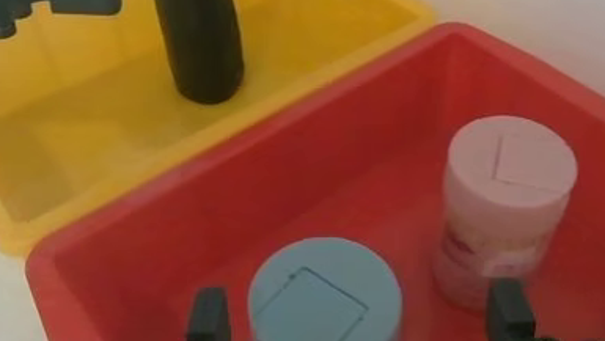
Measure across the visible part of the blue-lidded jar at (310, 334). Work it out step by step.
Actual size ≈ 4.5 cm
Edges: (254, 340), (398, 327)
Size in the image = √((398 - 254)² + (340 - 327)²) = 145 px
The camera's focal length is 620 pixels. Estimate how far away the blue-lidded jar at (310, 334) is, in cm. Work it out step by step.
Depth = focal length × actual size / size in the image = 620 × 4.5 / 145 = 19.2 cm
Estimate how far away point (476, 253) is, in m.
0.252
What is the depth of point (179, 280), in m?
0.283
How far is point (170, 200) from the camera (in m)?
0.252
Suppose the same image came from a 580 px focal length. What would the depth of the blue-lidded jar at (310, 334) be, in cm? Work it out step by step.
Depth = focal length × actual size / size in the image = 580 × 4.5 / 145 = 18.0 cm
